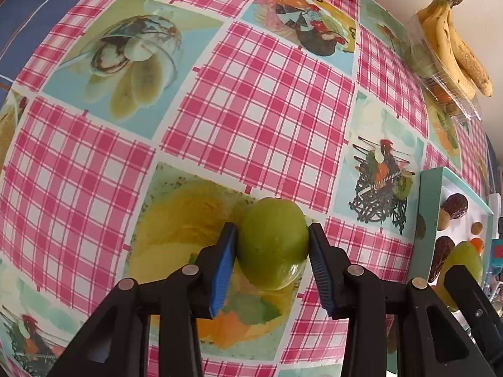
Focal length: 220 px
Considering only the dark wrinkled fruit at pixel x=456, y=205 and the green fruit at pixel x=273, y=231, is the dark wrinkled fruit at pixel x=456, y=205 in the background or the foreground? the background
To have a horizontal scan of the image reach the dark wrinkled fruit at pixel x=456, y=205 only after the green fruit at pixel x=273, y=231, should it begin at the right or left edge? left
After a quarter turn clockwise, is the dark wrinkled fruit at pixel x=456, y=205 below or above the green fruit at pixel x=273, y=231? below
